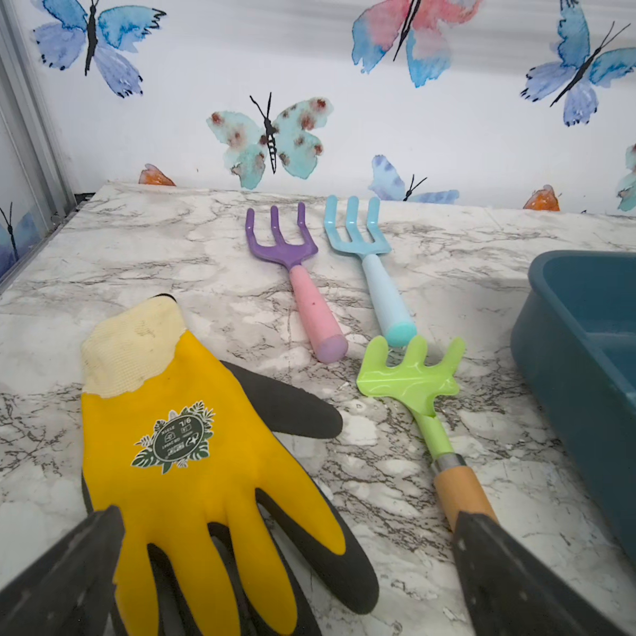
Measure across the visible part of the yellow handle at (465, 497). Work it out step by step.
Physical size ~ 2.2 cm
Endpoints: (442, 508), (483, 490)
Apparent size = sqrt((483 - 442)**2 + (508 - 490)**2) = 45 px
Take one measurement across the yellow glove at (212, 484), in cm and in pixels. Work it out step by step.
Physical size ~ 18.9 cm
Endpoints: (155, 297), (249, 601)
Apparent size = sqrt((249 - 155)**2 + (601 - 297)**2) = 318 px
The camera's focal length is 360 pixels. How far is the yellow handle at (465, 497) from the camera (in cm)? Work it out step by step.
Depth = focal length * physical size / apparent size = 360 * 2.2 / 45 = 17.6 cm
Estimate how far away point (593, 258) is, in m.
0.270
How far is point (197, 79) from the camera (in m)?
0.406
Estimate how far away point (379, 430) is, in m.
0.230
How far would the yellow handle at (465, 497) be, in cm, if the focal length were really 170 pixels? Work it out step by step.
Depth = focal length * physical size / apparent size = 170 * 2.2 / 45 = 8.3 cm
